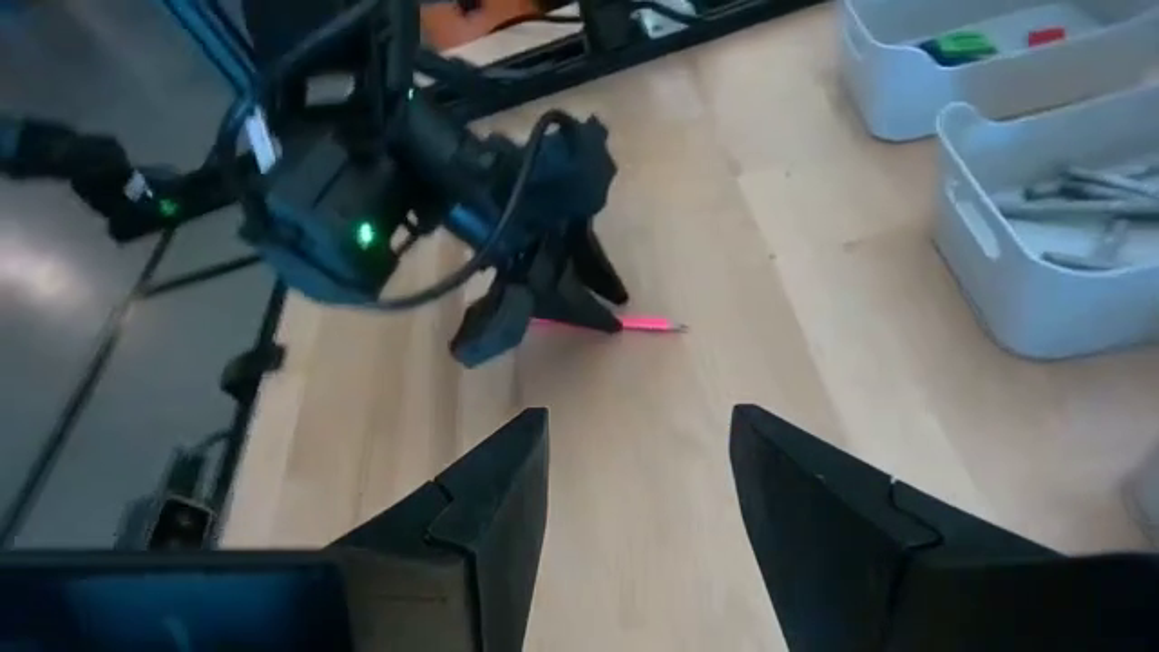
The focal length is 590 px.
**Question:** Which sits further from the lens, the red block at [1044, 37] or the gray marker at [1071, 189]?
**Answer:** the red block

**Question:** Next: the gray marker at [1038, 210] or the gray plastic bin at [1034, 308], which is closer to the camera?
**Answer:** the gray plastic bin

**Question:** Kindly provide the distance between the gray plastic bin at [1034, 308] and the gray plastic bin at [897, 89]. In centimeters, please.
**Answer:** 19.5 centimeters

